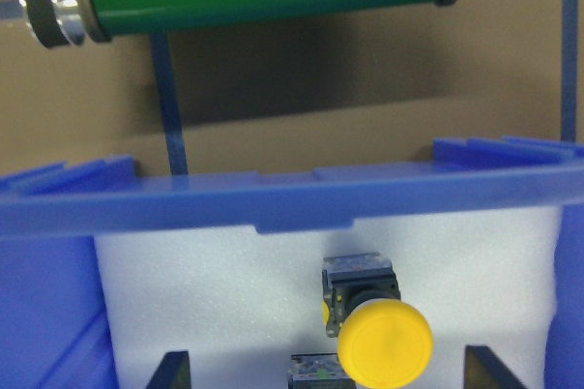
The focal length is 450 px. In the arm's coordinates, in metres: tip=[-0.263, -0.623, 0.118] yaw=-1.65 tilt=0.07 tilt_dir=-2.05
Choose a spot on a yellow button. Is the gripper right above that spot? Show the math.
Yellow button: at (384, 336)
Going straight down, the gripper lands at: (300, 272)
Gap right in the image ≈ 0.028 m
Gap up in the image ≈ -0.005 m
Image right, in the arm's axes = (cos(yaw), sin(yaw)) = (cos(-1.65), sin(-1.65)) = (-0.079, -0.997)
Image up, in the arm's axes = (-sin(yaw), cos(yaw)) = (0.997, -0.079)
Move = gap right × image right + gap up × image up = 0.028 × (-0.079, -0.997) + (-0.005) × (0.997, -0.079) = (-0.007, -0.028) m
New position = tip + move = (-0.263, -0.623) + (-0.007, -0.028) = (-0.270, -0.651) m
Distance to move = √((-0.007)² + (-0.028)²) = 0.029 m
Lined up (within 0.02 m)? 0.029 ≥ 0.02, so no
